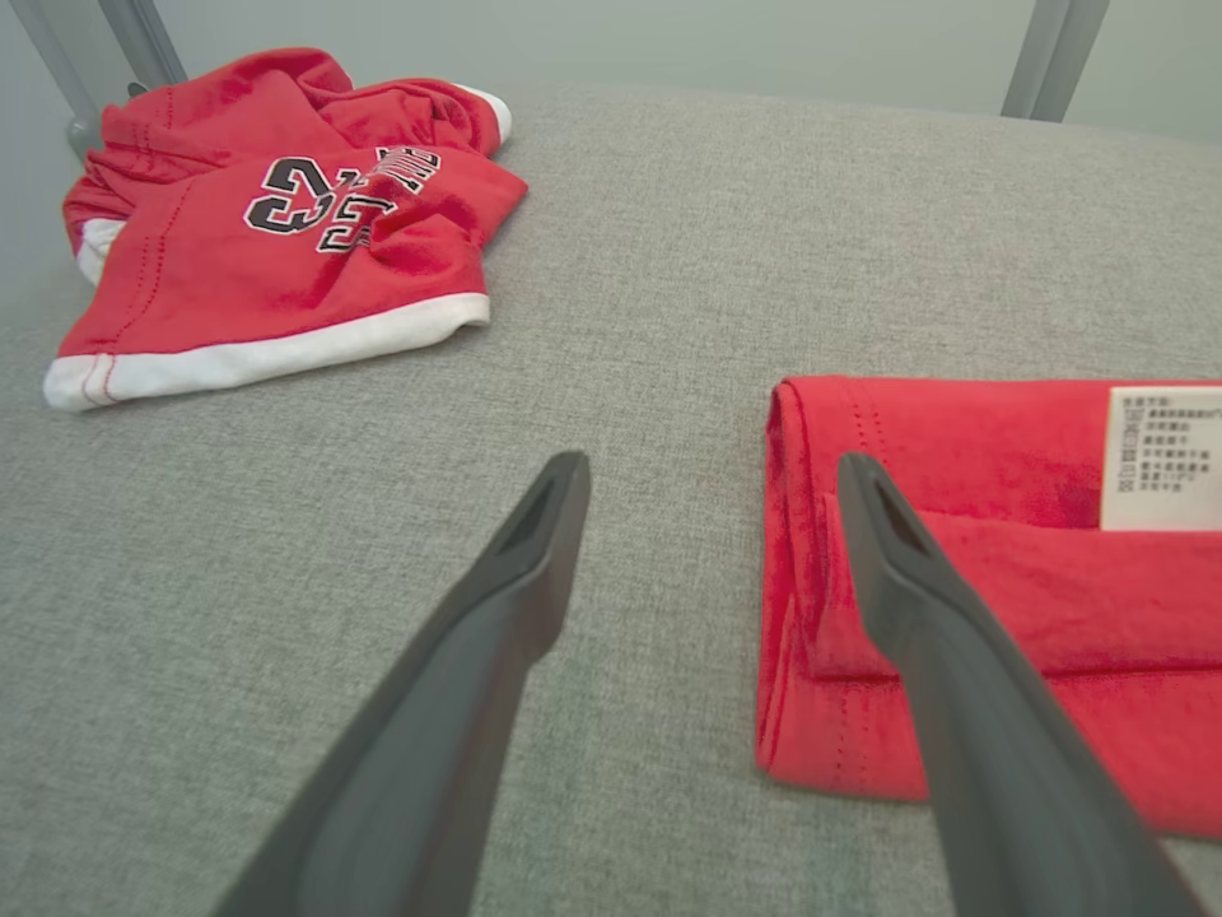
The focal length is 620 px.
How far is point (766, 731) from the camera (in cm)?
11.7
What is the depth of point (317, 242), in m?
0.202
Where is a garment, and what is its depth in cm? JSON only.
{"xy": [290, 201], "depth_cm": 21.5}
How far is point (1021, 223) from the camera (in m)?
0.248
